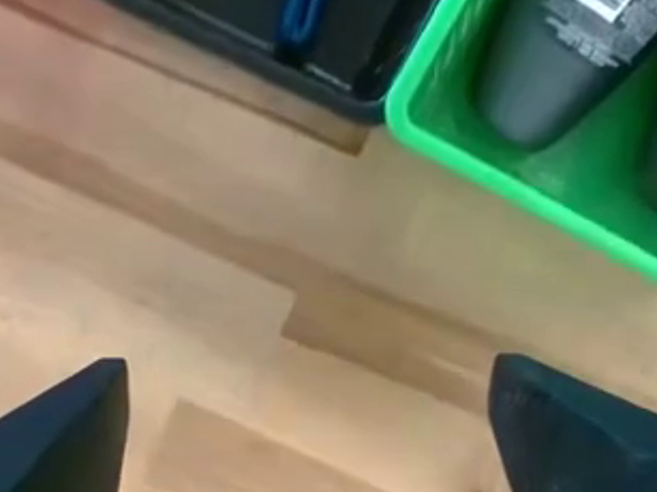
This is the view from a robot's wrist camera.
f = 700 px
- Give the depth of the point at (576, 317) relative to the camera. Report lengths in m. Roughly is fine.
- Around 0.21 m
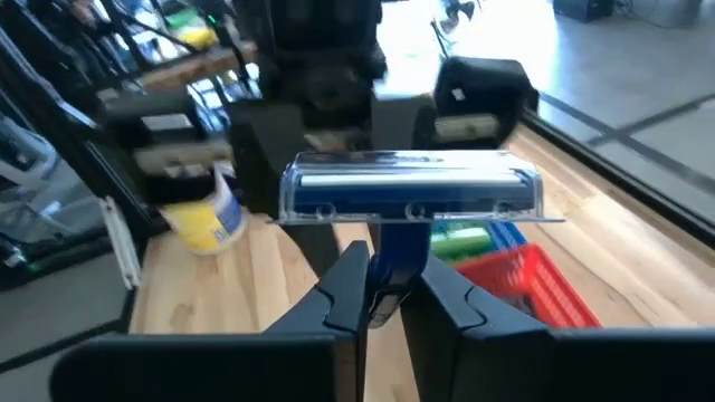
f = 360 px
- Give the depth of the point at (501, 48) relative to the camera. Report lengths in m. Roughly is fine.
- Around 3.25 m
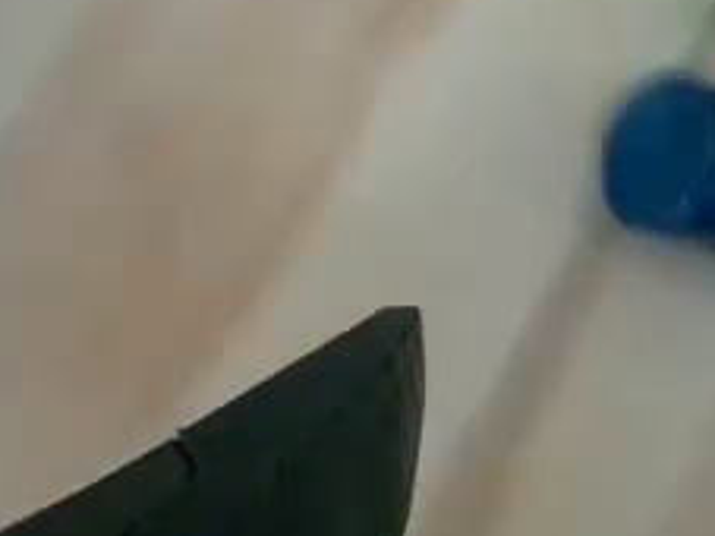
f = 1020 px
- Give the depth of the point at (218, 70) relative to the camera. Report lengths in m. Roughly is fine.
- Around 0.17 m
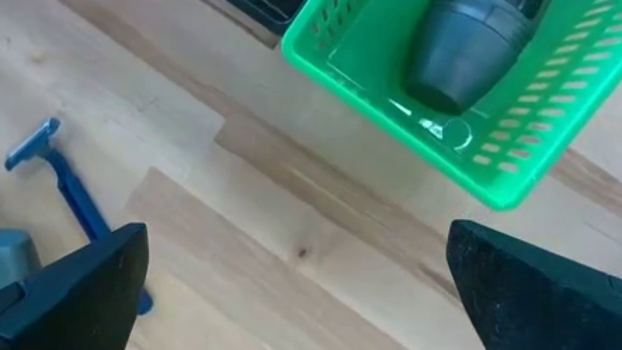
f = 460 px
- Give the depth of the point at (106, 211) relative to the camera. Report lengths in m. Roughly is fine.
- Around 0.25 m
